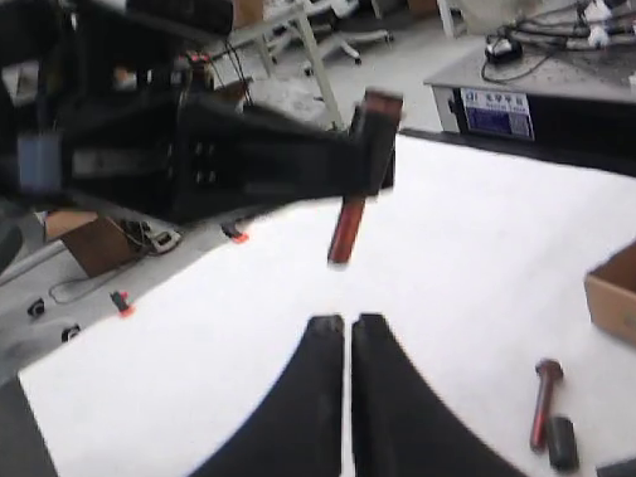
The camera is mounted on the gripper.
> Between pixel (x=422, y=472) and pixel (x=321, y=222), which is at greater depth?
It would be pixel (x=321, y=222).
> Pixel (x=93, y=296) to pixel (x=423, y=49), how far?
They're about 2.273 m apart.
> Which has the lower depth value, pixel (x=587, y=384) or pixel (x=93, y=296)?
Pixel (x=587, y=384), by the look of it.
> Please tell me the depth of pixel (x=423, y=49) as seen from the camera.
It's 3.490 m away.
